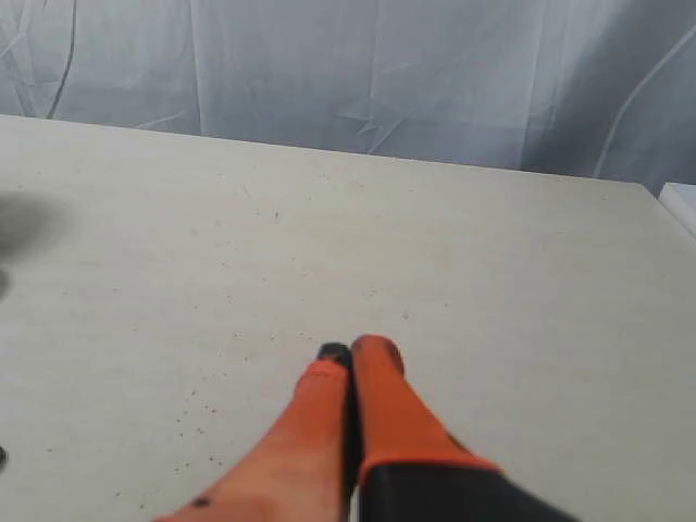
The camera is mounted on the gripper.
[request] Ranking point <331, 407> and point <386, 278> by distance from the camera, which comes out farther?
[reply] Point <386, 278>
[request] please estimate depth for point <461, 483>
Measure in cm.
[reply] 6.6 centimetres
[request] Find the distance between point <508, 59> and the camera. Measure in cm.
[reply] 70.8 centimetres
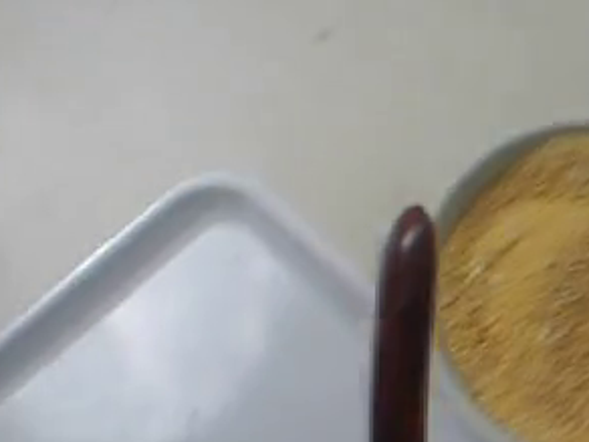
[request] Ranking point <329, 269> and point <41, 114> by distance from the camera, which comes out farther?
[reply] Point <41, 114>
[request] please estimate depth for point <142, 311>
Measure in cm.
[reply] 38.5 centimetres
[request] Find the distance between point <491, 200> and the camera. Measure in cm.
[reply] 32.4 centimetres
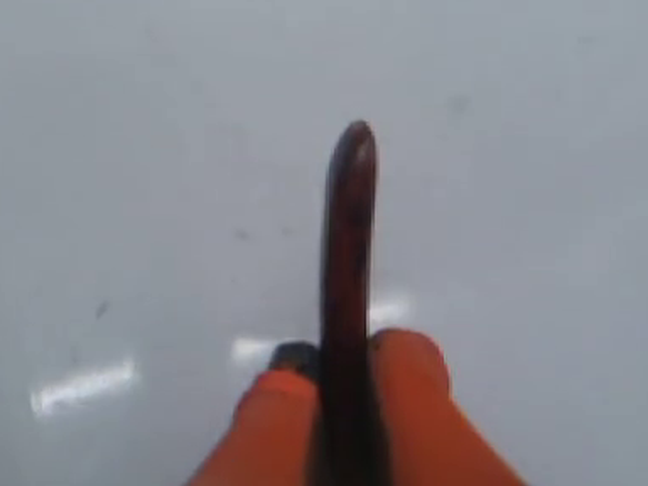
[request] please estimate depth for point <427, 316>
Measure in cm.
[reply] 17.2 centimetres
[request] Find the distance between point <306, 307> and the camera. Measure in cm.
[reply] 16.8 centimetres
